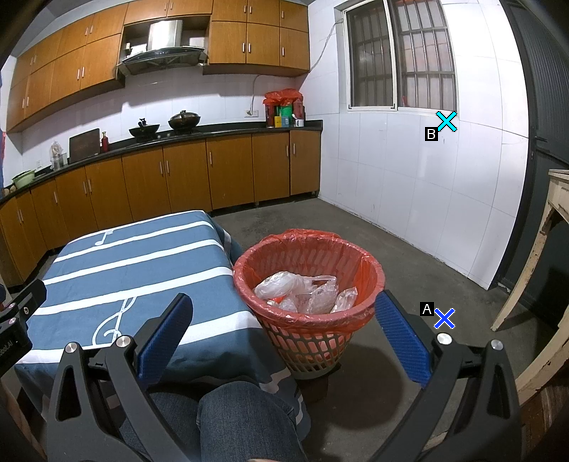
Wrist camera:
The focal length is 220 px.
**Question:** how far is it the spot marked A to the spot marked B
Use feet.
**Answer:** 3.7 ft

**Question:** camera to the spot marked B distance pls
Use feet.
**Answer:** 3.1 ft

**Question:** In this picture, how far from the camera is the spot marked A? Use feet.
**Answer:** 2.6 ft

